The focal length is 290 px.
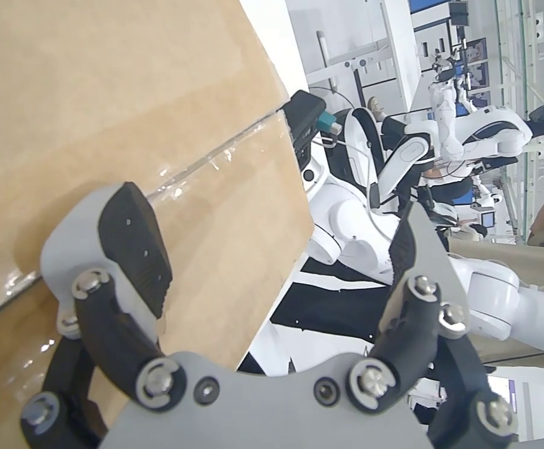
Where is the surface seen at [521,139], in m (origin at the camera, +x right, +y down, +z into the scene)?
(1.306, -0.436, 1.407)

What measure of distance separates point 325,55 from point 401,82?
41.21 inches

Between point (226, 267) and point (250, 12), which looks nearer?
point (226, 267)

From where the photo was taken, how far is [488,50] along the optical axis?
489.3 cm

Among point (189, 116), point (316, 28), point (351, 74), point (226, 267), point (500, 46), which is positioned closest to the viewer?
point (189, 116)

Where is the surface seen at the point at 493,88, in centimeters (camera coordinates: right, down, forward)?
(433.1, -263.7, 517.6)

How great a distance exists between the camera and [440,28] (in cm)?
220.1

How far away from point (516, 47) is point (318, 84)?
216.16 inches

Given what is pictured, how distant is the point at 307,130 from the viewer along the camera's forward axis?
0.236m

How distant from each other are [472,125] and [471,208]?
12.942 ft

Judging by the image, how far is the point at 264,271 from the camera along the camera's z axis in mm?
211

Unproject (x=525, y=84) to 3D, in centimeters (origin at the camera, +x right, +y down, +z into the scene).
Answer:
(479.1, -261.4, 490.1)

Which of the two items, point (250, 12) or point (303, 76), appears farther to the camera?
point (303, 76)

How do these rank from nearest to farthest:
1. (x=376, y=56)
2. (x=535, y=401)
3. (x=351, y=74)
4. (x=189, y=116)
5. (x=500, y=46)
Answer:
(x=189, y=116)
(x=376, y=56)
(x=351, y=74)
(x=535, y=401)
(x=500, y=46)

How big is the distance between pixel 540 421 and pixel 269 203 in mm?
5604

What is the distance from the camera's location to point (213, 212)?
0.553 ft

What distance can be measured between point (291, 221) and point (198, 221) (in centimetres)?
9.8

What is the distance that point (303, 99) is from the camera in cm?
23.7

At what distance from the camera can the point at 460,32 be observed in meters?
4.362

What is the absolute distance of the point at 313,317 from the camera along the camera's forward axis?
0.998 m

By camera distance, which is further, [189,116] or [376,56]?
[376,56]

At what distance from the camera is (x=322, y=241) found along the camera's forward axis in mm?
347

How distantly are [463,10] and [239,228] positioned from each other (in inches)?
233.89
